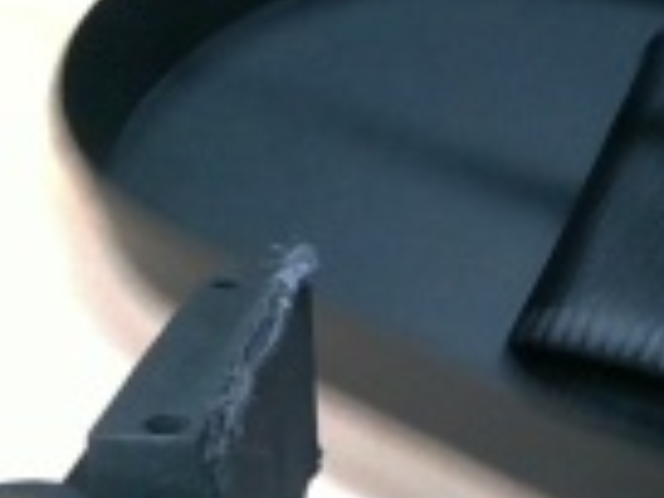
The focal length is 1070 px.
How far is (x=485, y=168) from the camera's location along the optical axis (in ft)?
0.752

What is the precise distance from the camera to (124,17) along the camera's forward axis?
0.265 m

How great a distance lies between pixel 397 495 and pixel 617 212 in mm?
63

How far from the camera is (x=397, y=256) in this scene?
214 millimetres

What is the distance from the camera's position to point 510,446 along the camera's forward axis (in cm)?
15.8

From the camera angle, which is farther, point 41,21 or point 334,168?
point 41,21

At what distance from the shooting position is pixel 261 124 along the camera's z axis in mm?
258

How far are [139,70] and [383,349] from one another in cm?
13.3

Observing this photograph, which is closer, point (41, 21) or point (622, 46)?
point (622, 46)

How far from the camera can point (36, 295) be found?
0.754 feet

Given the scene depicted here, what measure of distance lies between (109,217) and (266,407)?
0.129 metres

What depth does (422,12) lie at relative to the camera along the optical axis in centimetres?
28.3

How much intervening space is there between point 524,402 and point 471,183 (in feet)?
0.282

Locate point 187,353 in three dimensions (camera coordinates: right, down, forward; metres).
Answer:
(-0.011, 0.008, 0.084)

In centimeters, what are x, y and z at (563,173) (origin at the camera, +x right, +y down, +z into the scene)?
(5.0, -1.6, 22.4)

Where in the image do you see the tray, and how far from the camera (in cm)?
(178,7), 27.9 cm

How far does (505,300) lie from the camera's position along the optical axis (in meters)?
0.199
